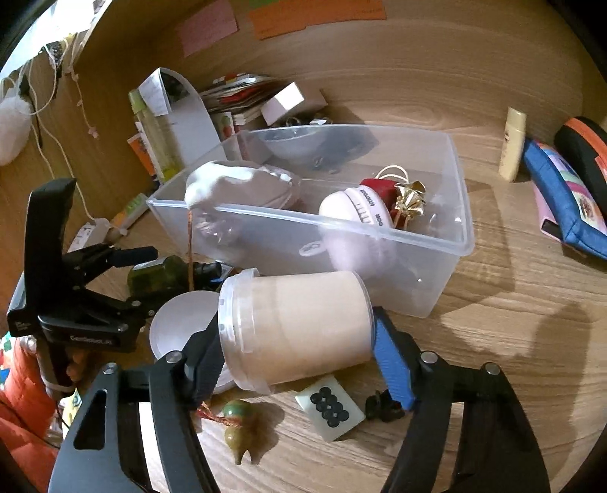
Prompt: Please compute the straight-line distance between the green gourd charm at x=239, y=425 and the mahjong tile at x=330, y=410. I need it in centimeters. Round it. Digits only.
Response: 5

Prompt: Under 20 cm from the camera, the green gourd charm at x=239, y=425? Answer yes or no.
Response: Yes

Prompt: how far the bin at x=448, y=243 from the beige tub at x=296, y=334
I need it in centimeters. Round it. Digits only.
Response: 8

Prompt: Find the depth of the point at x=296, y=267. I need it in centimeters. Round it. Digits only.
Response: 16

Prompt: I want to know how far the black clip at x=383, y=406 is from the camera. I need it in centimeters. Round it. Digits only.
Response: 10

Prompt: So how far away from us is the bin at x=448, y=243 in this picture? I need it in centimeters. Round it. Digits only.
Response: 9

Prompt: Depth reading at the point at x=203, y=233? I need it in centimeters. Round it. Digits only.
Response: 19

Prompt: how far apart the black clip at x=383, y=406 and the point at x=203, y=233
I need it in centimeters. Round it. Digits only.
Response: 18

